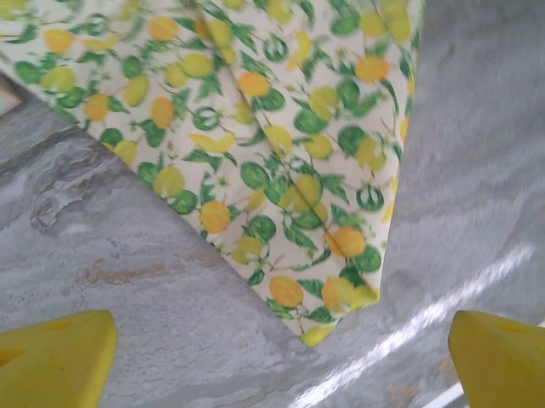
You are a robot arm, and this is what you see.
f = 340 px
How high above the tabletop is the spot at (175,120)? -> 18 mm
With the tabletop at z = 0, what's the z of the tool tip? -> 153 mm
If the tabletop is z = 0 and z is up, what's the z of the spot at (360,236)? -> 28 mm
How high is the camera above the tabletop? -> 249 mm
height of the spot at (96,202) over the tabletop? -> 0 mm
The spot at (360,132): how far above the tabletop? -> 16 mm
